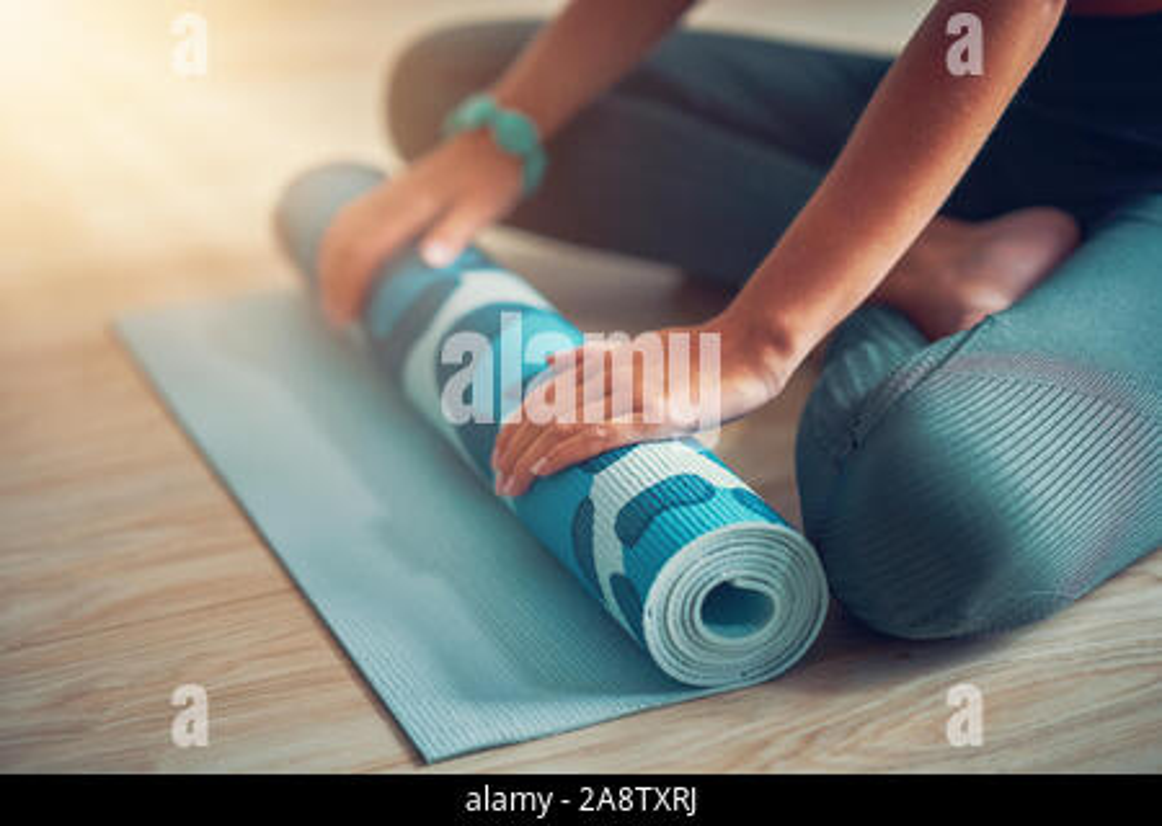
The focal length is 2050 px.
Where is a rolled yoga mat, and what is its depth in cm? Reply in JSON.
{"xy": [605, 502], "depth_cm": 143.6}
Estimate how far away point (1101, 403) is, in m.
1.456
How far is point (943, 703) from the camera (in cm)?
140.9
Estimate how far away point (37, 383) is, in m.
1.908
